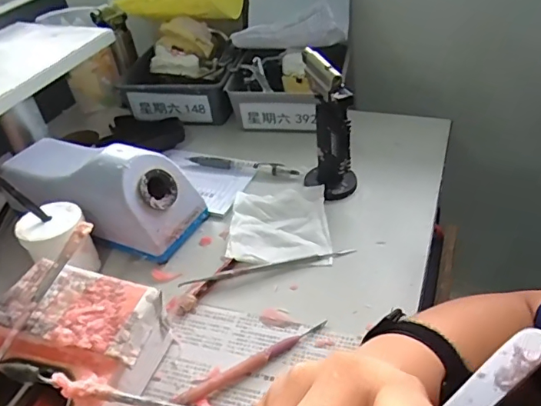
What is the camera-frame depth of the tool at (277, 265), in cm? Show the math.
Edge pixels: (179, 284), (356, 250)
Real span across the view ≈ 17.0 cm
Span in pixels = √((356 - 179)² + (284 - 250)²) = 180 px
Focal length ≈ 490 px
Depth = focal length × real span / span in pixels = 490 × 17.0 / 180 = 46.3 cm
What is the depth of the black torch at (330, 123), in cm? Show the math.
Edge pixels: (325, 56), (327, 200)
Real span across the view ≈ 15.4 cm
Span in pixels = √((327 - 325)² + (200 - 56)²) = 144 px
Depth = focal length × real span / span in pixels = 490 × 15.4 / 144 = 52.4 cm
